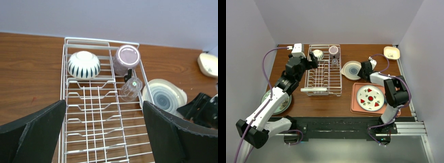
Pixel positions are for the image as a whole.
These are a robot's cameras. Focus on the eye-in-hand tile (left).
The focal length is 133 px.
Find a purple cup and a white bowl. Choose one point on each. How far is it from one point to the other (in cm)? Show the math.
Purple cup: pixel (126, 58), depth ≈ 42.8 cm
White bowl: pixel (83, 64), depth ≈ 40.6 cm
Difference in the image plane ≈ 13.5 cm
Depth difference = 42.8 - 40.6 = 2.2 cm
Straight-line distance = √(difference in the image plane² + depth difference²) = √(13.5² + 2.2²) = 13.7 cm
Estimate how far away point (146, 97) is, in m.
0.519
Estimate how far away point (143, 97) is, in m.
0.502
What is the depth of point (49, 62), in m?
0.506
